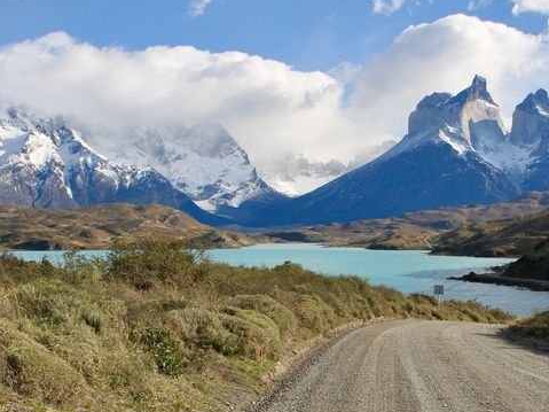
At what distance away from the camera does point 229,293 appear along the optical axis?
26.9 metres

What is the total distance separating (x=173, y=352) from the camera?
12957 mm

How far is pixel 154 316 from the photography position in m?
14.6

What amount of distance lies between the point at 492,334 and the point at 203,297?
17.2m

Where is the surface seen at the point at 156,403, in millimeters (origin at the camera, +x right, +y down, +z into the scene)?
(-1897, 3216, 10288)

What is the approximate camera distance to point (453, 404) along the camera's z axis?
11.6 meters

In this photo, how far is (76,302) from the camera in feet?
39.6

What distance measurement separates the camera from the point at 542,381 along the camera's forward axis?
46.0 ft

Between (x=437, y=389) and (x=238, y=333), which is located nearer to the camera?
(x=437, y=389)

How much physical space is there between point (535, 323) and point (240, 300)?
16.4 metres

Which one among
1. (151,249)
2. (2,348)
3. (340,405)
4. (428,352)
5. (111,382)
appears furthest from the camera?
(151,249)

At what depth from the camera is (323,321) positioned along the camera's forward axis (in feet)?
95.1

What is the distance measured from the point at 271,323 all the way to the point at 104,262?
9806mm

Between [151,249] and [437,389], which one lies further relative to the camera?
[151,249]

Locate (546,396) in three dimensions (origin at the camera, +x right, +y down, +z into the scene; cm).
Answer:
(553, 387, 1207)

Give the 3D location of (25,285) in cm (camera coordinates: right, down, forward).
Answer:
(-485, 156, 1269)

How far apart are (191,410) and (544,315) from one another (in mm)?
26473

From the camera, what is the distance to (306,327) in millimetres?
26229

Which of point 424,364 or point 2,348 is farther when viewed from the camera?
point 424,364

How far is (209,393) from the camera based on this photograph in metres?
12.4

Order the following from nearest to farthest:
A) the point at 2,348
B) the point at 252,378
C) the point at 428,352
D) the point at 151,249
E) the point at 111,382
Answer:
1. the point at 2,348
2. the point at 111,382
3. the point at 252,378
4. the point at 428,352
5. the point at 151,249

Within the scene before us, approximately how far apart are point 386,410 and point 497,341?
16.9 m

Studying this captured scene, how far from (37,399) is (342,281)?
36984 millimetres
